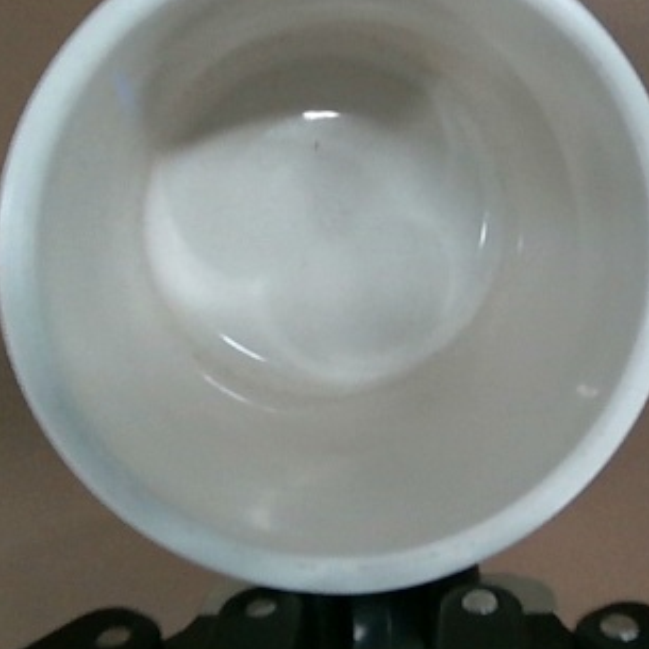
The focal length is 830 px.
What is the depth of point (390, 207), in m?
0.18
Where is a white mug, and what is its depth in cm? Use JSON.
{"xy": [339, 209], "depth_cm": 18.2}
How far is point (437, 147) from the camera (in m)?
0.18
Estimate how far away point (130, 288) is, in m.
0.16
